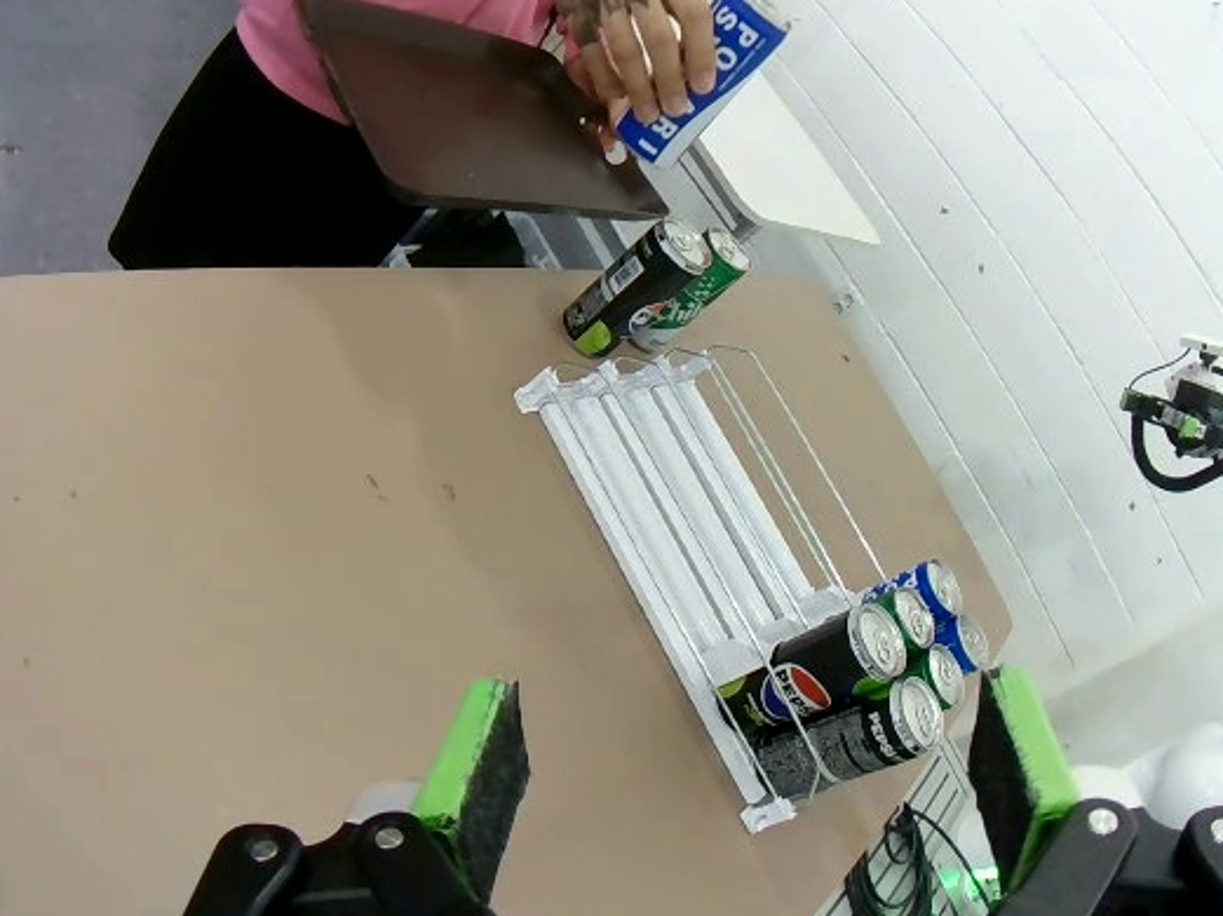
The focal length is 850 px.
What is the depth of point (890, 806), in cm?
70.5
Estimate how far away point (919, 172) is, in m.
1.950
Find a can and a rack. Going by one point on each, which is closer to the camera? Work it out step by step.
Can: at (658, 266), depth ≈ 68.1 cm
Rack: at (700, 475), depth ≈ 75.1 cm
Compare the depths: 68.1 < 75.1
Closer: can
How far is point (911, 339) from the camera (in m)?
2.045
